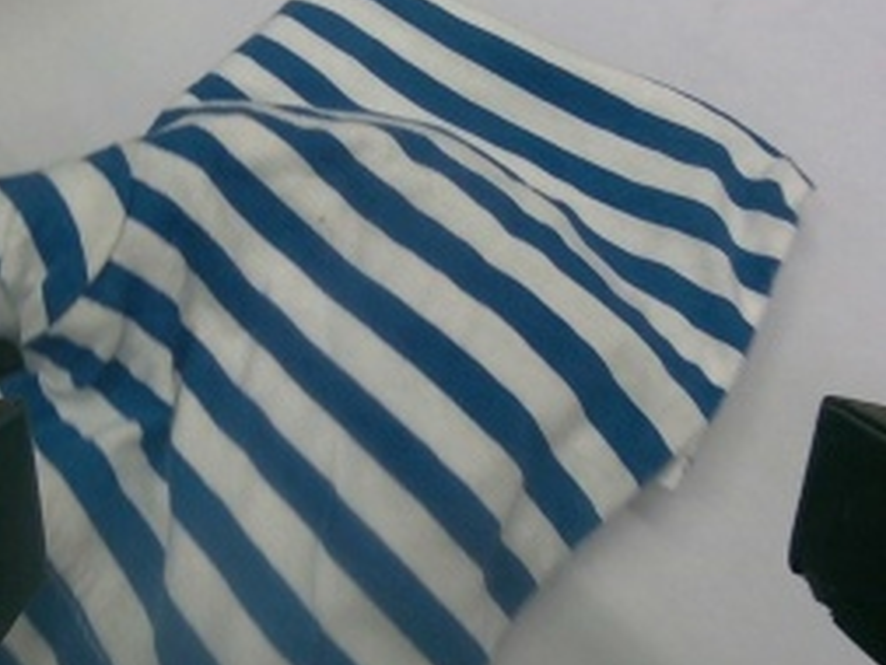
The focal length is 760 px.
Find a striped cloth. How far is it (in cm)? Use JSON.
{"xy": [390, 295], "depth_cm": 16.0}
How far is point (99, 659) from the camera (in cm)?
14.3
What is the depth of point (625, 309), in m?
0.157
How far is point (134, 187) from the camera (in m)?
0.158
